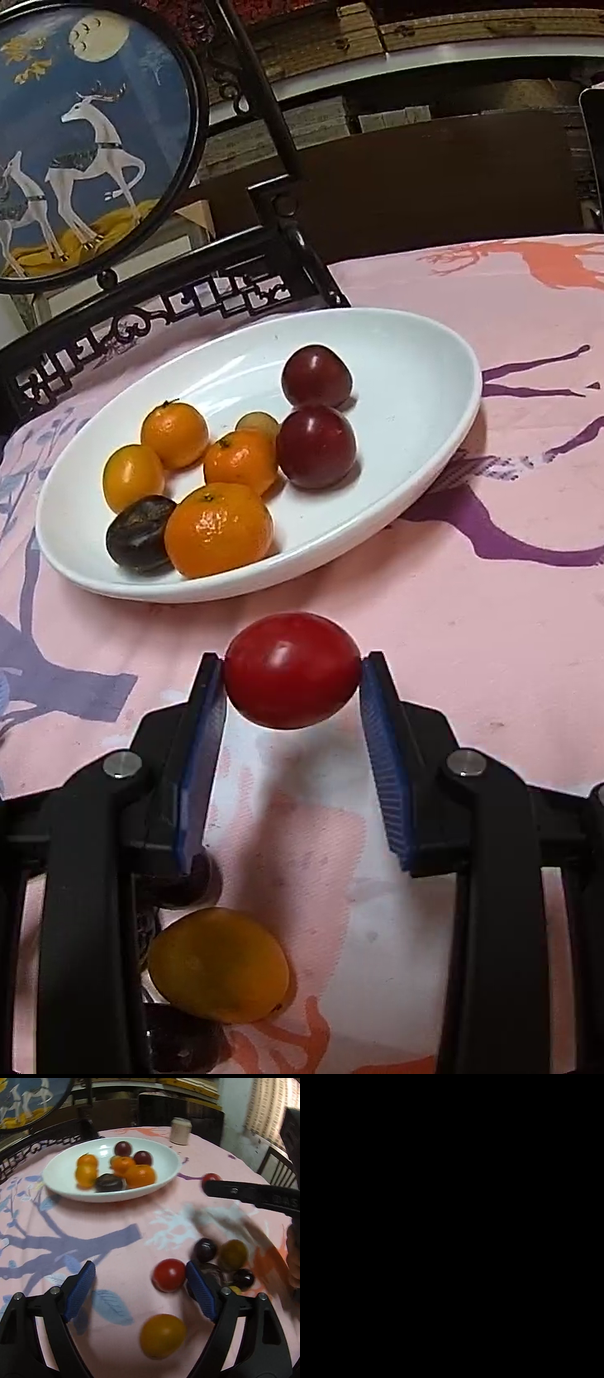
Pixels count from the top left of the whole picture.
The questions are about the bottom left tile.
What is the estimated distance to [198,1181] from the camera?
0.259 meters

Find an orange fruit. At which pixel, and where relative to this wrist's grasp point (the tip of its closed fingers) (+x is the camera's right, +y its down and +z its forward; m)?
(162, 1335), offset (0.020, 0.044, -0.053)

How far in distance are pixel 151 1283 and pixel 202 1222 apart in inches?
4.40

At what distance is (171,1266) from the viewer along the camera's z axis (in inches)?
4.74

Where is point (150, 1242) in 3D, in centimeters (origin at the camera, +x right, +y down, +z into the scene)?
(0.1, 1.6, 16.2)

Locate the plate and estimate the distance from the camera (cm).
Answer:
(57, 1170), 21.1 cm

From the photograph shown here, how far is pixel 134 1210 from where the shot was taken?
0.189m

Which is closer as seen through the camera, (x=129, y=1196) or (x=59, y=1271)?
(x=59, y=1271)

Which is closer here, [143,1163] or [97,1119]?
[143,1163]

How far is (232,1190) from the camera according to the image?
0.389ft

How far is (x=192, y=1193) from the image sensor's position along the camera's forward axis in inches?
9.08

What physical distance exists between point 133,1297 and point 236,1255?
0.371 feet

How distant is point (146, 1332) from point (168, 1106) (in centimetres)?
266.4

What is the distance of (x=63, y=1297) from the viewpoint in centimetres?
6.6

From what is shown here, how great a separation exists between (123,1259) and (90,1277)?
4.8 centimetres

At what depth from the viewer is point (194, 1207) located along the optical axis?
0.208 meters

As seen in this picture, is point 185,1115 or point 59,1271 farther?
point 185,1115

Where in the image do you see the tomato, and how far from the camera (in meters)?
(210, 1178), 0.150 meters

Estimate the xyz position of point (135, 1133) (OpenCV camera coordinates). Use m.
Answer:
(-0.046, -0.348, 0.440)

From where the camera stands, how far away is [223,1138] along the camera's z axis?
1233 millimetres
